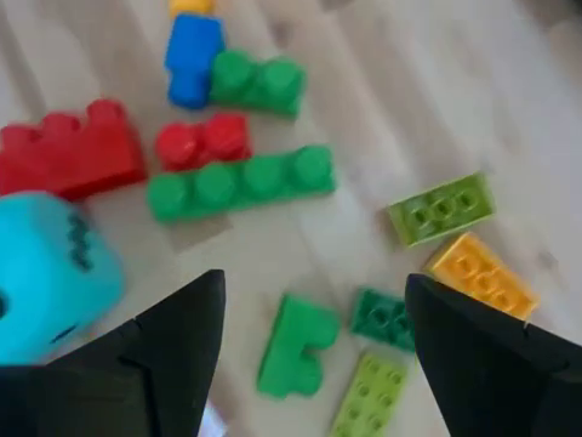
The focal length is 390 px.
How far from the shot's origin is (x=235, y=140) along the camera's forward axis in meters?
0.253

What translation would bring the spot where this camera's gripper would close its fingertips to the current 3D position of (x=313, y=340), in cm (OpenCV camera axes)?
(0.6, 5.8, 14.1)

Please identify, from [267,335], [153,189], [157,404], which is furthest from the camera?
[267,335]

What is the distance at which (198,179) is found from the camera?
0.249 metres

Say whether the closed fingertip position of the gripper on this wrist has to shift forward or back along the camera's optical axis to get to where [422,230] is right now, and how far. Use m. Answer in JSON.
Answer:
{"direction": "forward", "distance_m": 0.152}

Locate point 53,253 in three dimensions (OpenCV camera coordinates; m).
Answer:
(-0.130, 0.019, 0.210)

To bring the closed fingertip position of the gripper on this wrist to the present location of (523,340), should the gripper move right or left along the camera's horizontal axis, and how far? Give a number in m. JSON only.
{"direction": "right", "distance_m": 0.032}

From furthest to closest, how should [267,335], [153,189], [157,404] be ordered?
[267,335]
[153,189]
[157,404]

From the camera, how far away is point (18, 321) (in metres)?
0.201

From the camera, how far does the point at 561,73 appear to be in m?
0.292

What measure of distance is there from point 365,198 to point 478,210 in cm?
7.4

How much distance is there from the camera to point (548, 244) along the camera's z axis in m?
0.280

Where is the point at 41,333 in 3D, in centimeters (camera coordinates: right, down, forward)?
(-13.4, 6.2, 20.7)

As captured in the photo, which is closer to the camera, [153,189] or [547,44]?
[153,189]

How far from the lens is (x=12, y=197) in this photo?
0.220 metres

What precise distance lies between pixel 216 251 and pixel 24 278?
0.118m

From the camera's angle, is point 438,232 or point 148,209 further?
point 148,209

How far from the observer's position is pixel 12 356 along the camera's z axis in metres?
0.204

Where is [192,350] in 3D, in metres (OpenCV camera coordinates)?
(-0.020, 0.026, 0.077)

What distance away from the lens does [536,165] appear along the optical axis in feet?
0.936

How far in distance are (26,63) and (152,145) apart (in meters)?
0.120

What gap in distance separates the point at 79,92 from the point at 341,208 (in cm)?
21.5

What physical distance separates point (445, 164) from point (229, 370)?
0.696ft

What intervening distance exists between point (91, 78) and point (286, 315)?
229 millimetres

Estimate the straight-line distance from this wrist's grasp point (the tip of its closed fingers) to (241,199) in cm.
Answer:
16.1

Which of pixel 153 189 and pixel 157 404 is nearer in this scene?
pixel 157 404

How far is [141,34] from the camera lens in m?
0.297
